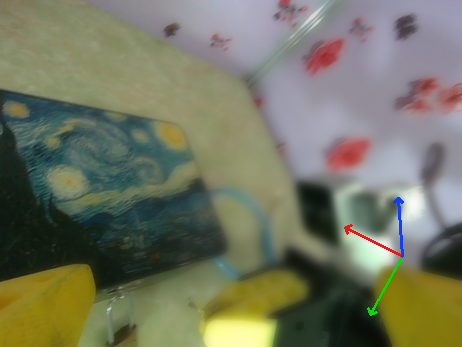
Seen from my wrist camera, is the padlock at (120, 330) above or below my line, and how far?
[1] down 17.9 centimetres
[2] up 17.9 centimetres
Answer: [1]
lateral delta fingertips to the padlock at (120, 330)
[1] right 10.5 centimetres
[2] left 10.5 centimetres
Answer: [2]
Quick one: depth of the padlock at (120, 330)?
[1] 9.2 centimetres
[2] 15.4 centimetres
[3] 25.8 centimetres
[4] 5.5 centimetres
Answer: [3]
